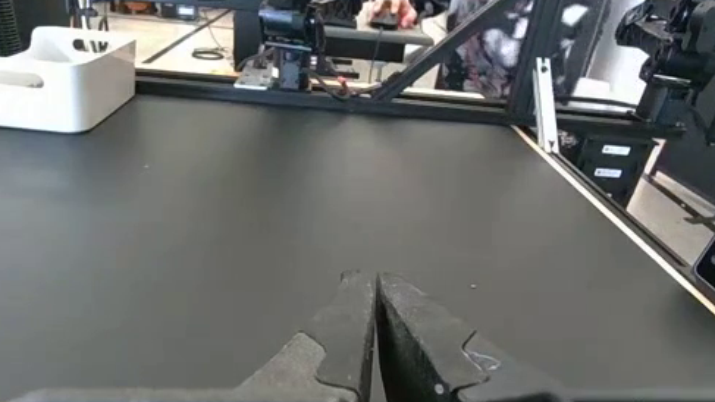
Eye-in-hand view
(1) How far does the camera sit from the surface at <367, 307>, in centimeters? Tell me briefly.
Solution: The surface at <367, 307> is at a depth of 8.5 cm.
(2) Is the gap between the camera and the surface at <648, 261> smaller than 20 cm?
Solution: Nope.
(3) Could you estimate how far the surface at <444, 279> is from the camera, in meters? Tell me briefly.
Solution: The surface at <444, 279> lies at roughly 0.372 m from the camera.
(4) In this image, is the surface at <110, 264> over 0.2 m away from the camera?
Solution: Yep.
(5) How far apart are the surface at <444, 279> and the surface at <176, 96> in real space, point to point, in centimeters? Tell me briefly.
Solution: The 3D distance between the surface at <444, 279> and the surface at <176, 96> comes to 52.9 cm.
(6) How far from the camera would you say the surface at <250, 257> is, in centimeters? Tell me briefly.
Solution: In this image, the depth of the surface at <250, 257> is roughly 36.8 cm.
